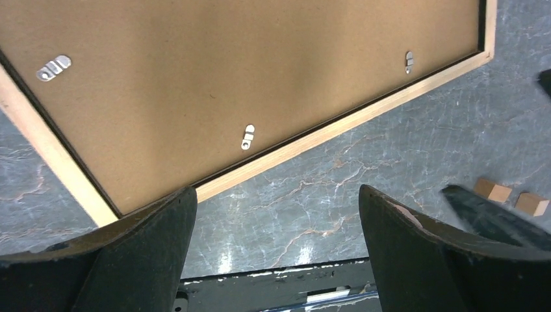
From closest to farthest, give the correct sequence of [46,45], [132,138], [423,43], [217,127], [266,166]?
[46,45] → [132,138] → [217,127] → [266,166] → [423,43]

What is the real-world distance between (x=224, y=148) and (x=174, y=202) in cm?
13.0

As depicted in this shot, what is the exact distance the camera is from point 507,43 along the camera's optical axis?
34.9cm

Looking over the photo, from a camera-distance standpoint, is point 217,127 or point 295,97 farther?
point 295,97

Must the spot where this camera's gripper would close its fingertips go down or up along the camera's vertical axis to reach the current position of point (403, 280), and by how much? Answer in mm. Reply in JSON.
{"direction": "down", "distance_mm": 23}

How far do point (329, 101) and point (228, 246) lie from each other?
182 millimetres

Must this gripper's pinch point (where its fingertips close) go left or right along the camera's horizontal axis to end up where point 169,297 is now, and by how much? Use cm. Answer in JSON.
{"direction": "left", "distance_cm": 4.3}

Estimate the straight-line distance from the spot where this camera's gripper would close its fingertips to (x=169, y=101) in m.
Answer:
0.120

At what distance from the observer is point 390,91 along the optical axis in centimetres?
29.4

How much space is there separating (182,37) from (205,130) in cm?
7.2

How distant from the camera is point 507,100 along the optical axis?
38.8 centimetres

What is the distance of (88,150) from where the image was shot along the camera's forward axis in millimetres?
202

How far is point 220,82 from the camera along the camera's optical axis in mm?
225

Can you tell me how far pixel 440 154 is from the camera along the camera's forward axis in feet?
1.225

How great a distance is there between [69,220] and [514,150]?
0.583 meters

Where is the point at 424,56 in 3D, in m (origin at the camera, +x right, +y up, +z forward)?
(0.155, 0.108, 0.300)

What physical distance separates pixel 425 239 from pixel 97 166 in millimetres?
220

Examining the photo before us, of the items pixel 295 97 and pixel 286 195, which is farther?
pixel 286 195

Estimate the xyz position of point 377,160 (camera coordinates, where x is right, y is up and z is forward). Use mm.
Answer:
(117, -4, 334)

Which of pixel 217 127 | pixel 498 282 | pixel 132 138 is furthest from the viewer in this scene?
pixel 217 127

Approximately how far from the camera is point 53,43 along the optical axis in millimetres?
175

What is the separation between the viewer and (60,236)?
231 millimetres

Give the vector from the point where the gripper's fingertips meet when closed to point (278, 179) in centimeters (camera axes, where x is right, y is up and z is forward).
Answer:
(0.0, -0.4, 14.2)

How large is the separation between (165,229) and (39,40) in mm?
158

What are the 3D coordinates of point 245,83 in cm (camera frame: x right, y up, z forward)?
(-2.8, 6.1, 23.4)

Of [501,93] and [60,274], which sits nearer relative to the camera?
[60,274]

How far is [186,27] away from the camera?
0.662ft
